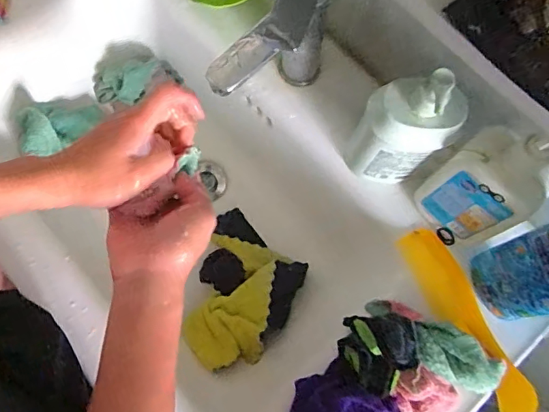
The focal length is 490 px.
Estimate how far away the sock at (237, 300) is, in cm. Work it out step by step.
Edges: (252, 226), (205, 368)
True span ~ 18.7 cm
Apparent span = sqrt((252 - 205)**2 + (368 - 226)**2) = 150 px
Depth = focal length * true span / apparent span = 490 * 18.7 / 150 = 61.1 cm
